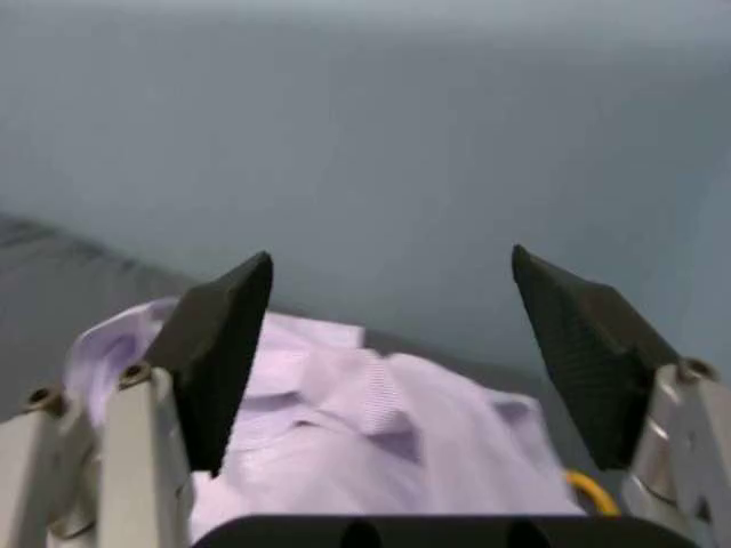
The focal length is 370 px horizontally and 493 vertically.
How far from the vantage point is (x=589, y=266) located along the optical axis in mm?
506

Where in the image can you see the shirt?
[366,444]
